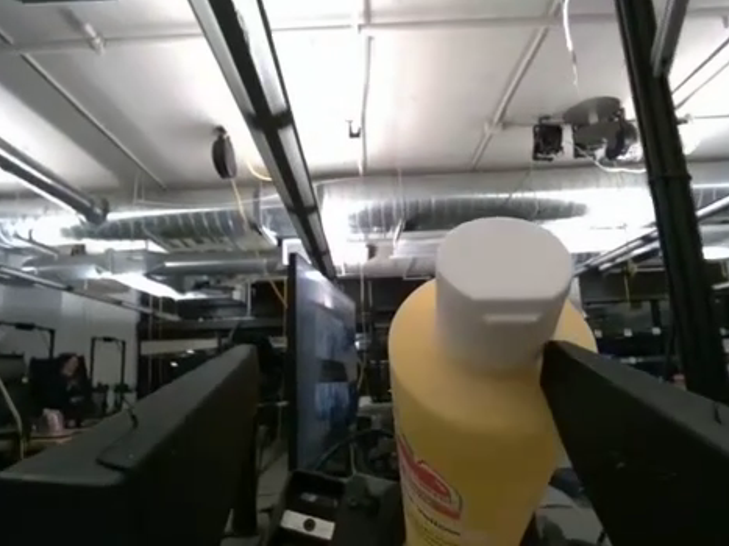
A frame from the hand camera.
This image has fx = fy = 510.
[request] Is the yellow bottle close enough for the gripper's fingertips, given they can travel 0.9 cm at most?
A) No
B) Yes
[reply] A) No
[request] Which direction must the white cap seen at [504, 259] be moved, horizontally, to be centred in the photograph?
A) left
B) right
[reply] A) left
